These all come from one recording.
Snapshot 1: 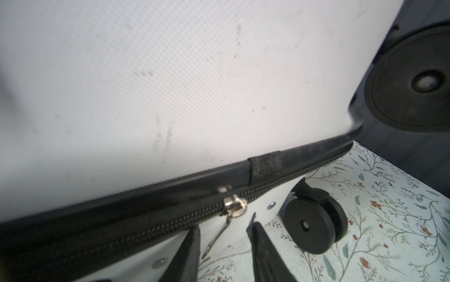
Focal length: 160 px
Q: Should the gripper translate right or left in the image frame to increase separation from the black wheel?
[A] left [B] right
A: A
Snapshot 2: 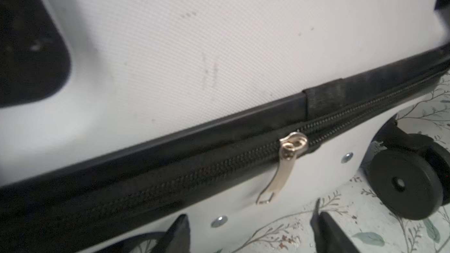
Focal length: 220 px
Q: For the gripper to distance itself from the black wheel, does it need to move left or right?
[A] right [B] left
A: B
